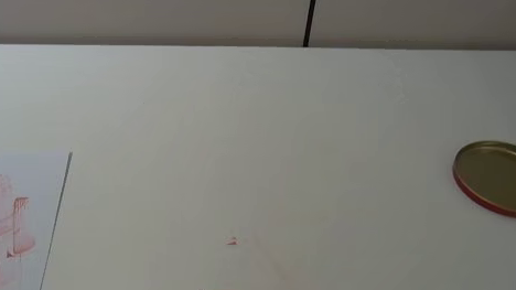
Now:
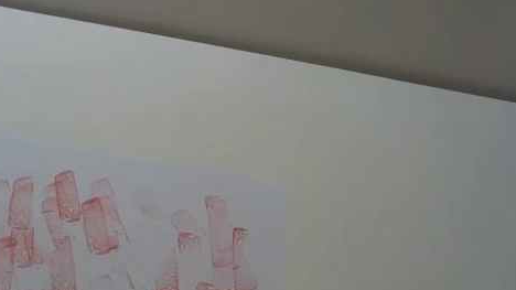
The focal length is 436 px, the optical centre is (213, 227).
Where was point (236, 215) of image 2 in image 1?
[18, 187]
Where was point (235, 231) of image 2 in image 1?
[17, 200]
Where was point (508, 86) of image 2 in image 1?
[276, 34]
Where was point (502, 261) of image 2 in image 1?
[265, 177]
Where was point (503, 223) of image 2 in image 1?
[267, 146]
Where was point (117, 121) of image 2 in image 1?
out of view
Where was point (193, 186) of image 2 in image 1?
out of view
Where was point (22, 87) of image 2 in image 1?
out of view
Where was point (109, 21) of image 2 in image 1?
out of view
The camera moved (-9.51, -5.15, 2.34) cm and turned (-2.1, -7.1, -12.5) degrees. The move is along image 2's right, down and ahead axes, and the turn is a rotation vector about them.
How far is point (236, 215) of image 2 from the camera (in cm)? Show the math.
Match in image 1: (18, 187)
Lens distortion: small
Without the rotation = (18, 187) rotated by (2.1, 7.1, 12.5) degrees = (93, 139)
Shift in x = 93 − 236 = -143 px
Pixels from centre = 93 − 213 = -120 px
Depth = (focal length × move right − pixels from centre × move ahead) / shift = (436 × (-9.51) − (-120) × 2.34) / (-143) = (-4146.36 − (-280.8)) / (-143) = -3865.56 / (-143) = 27.0 cm
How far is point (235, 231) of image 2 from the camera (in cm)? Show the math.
Match in image 1: (17, 200)
Lens distortion: small
Without the rotation = (17, 200) rotated by (2.1, 7.1, 12.5) degrees = (89, 151)
Shift in x = 89 − 235 = -146 px
Pixels from centre = 89 − 213 = -124 px
Depth = (focal length × move right − pixels from centre × move ahead) / shift = (436 × (-9.51) − (-124) × 2.34) / (-146) = (-4146.36 − (-290.16)) / (-146) = -3856.2 / (-146) = 26.4 cm
